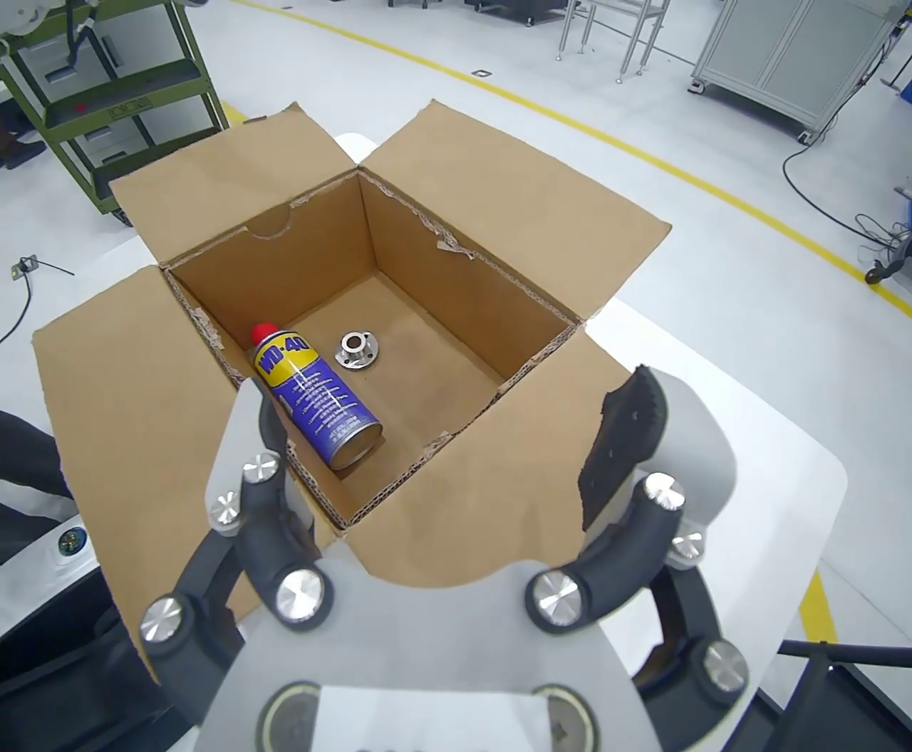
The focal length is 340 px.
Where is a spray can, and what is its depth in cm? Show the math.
Location: (313, 397)
Edge pixels: (286, 411), (334, 372)
Size in the image = sqrt((334 - 286)^2 + (411 - 372)^2) = 62 px
Real size ≈ 6.0 cm
Distance from the camera = focal length * real size / size in the image = 340 * 6.0 / 62 = 32.9 cm
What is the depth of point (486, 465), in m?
0.22
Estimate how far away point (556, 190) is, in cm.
31.4
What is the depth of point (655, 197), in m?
1.66
